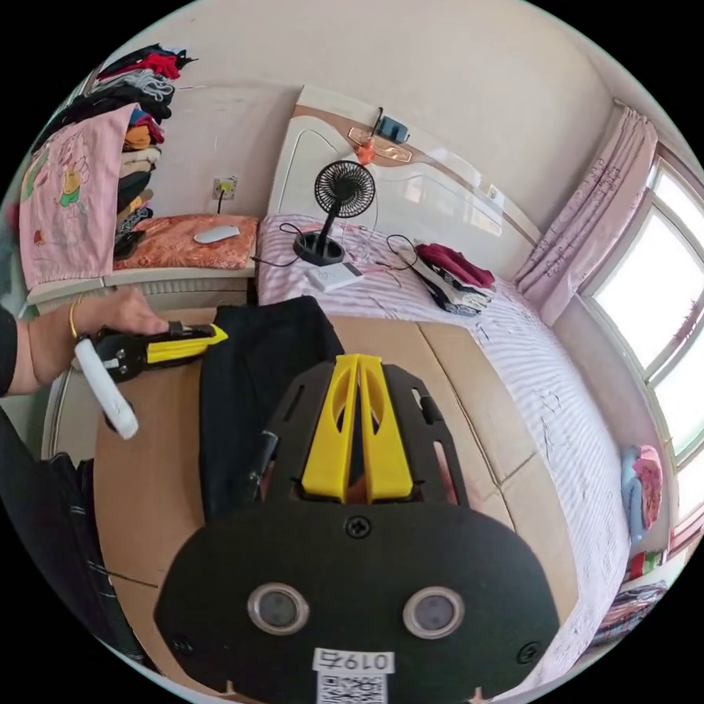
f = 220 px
Need to know the nearer one: the point at 399,212 or the point at 530,265. Tell me briefly.
=> The point at 399,212 sits closer.
how much deeper in the frame is the point at 246,278 than the point at 516,464
Tell me briefly.
=> Something like 30.0 centimetres.
Depth to the point at 333,352, please. Tell me briefly.
=> Somewhere near 50.5 centimetres.
In this picture, how far from the camera is the point at 219,453? Tell me briefly.
=> It's roughly 31.5 centimetres from the lens.
Along the viewing direction, how far away is the point at 236,477? Tell me briefly.
=> I'd say 30.0 centimetres.
Please compute the straight-line distance between the point at 399,212 and the point at 219,453. Tell me briefly.
=> Close to 146.9 centimetres.
